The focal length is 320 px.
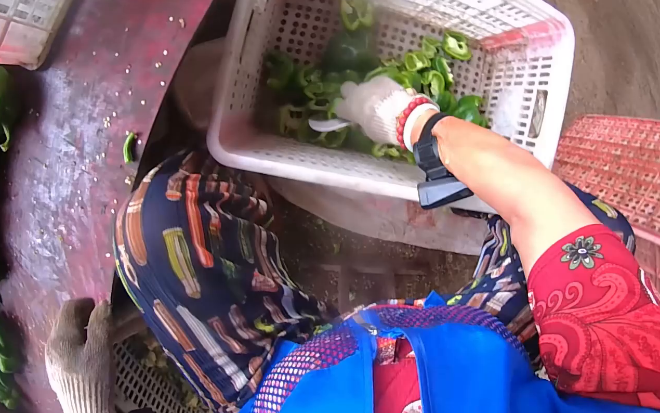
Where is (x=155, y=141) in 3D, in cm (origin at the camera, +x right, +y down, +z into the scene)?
(-37.9, -13.6, 60.8)

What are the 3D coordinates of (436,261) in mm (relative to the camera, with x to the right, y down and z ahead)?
(265, 139, 769)

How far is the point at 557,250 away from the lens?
199mm

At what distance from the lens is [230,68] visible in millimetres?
359

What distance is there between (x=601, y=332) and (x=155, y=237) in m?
0.329

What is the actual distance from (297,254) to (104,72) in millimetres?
554

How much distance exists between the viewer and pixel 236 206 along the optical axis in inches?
13.44

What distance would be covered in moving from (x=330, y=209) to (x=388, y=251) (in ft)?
0.578

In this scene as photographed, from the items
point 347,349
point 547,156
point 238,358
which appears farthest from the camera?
point 547,156

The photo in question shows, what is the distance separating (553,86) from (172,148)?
72.5 cm

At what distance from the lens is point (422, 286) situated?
0.794 metres

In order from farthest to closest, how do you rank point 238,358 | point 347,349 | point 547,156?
point 547,156 → point 238,358 → point 347,349

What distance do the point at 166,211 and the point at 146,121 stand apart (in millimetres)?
132

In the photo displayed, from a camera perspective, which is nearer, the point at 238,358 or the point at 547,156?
the point at 238,358

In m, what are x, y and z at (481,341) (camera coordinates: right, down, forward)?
(0.111, 0.102, 0.204)

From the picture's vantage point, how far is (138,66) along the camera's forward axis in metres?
0.287

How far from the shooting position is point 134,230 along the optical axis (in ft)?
0.750

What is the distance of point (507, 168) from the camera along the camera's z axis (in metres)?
0.261

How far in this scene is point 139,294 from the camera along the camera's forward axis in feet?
0.790

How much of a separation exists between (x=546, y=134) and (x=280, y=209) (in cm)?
55.5

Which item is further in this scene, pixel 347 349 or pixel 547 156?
pixel 547 156

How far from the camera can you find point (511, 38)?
50.8 centimetres
